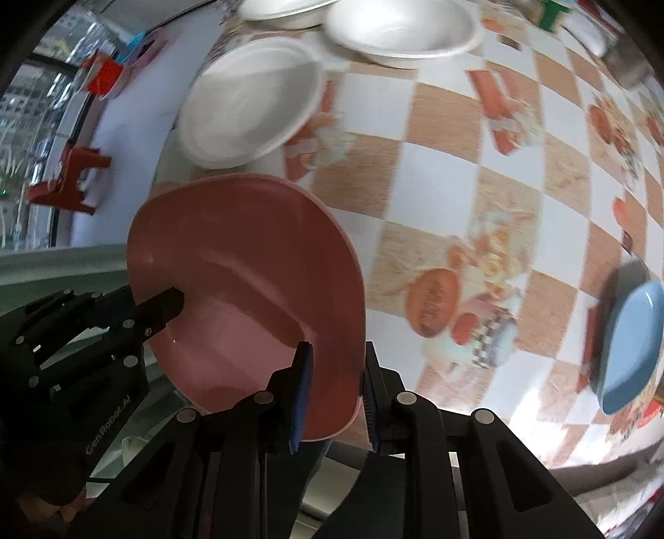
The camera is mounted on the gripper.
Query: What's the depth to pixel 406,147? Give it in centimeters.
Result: 18.1
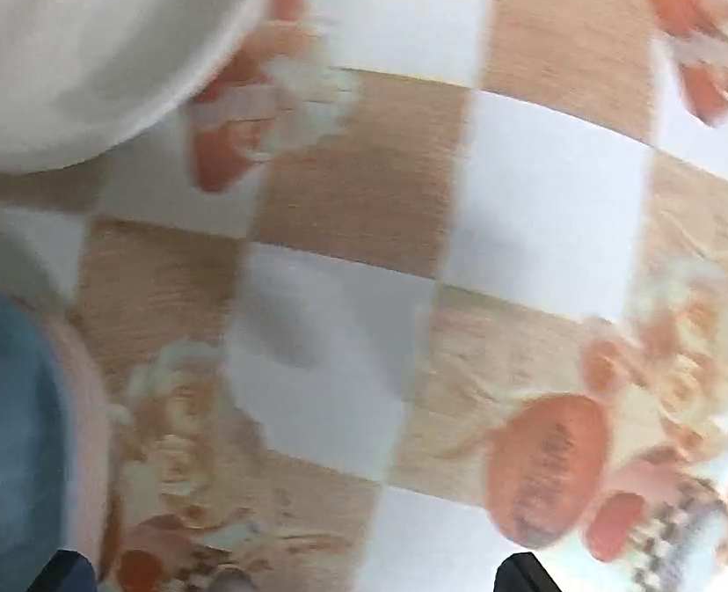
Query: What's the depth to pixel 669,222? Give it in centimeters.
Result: 21.6
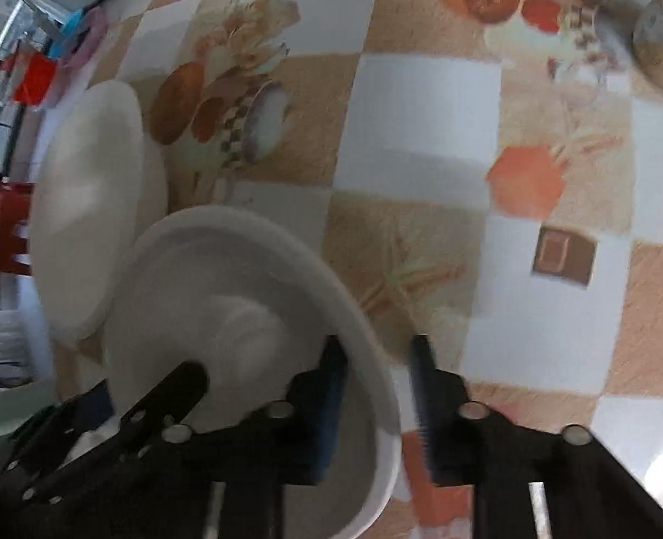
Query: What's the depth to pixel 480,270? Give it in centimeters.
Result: 12.7
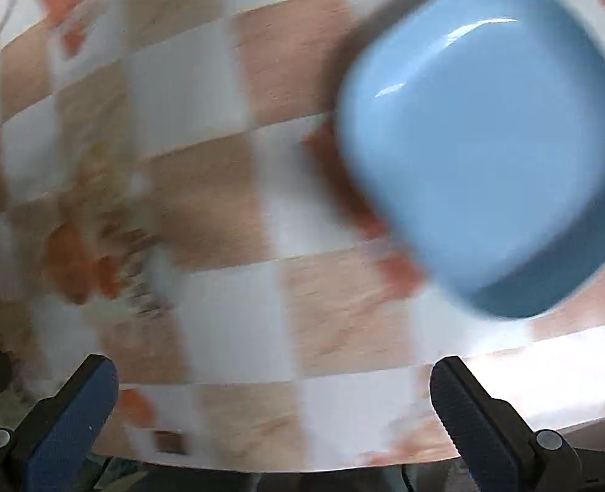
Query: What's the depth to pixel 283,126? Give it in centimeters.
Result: 15.1
